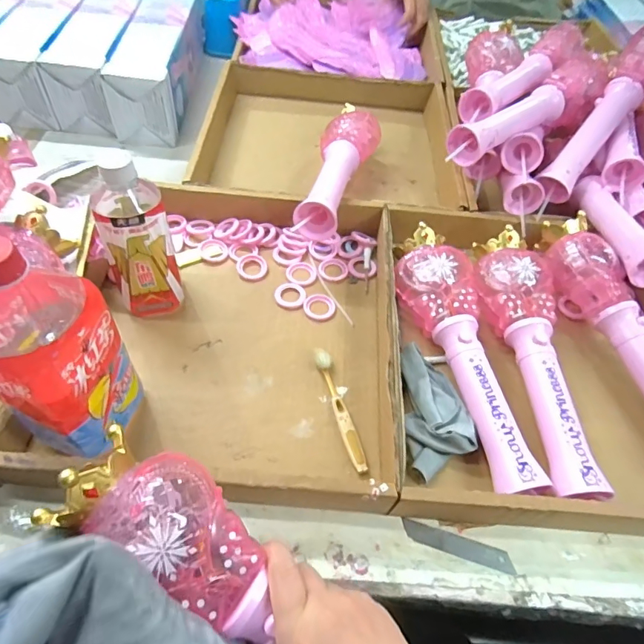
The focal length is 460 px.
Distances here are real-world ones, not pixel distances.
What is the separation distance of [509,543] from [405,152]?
1.927 ft

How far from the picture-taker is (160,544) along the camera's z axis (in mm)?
258

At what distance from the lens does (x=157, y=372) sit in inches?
18.90

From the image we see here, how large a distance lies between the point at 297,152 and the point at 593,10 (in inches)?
33.70

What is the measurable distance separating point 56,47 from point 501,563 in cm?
86.5

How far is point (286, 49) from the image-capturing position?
2.687ft

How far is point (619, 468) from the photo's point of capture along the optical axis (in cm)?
46.2

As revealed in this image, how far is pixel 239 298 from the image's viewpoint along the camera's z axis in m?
0.548

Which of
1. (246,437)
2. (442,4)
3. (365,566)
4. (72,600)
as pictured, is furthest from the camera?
(442,4)

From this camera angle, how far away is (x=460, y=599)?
384 millimetres

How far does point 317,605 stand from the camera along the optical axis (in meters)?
0.276

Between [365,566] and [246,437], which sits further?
[246,437]

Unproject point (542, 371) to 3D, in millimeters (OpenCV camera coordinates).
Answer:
(224, 50, 463)

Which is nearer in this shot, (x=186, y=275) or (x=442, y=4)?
(x=186, y=275)

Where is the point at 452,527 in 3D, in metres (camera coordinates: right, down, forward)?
(0.119, 0.187, 0.416)

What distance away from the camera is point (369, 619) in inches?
11.00

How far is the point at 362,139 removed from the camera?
2.108ft

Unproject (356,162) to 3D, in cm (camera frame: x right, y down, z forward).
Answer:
(4.7, -21.9, 62.6)

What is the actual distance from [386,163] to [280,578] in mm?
623

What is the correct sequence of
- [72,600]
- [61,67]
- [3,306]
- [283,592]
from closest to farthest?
[72,600]
[283,592]
[3,306]
[61,67]

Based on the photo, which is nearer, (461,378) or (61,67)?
(461,378)

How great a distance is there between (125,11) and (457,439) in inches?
33.10

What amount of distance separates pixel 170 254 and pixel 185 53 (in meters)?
0.477
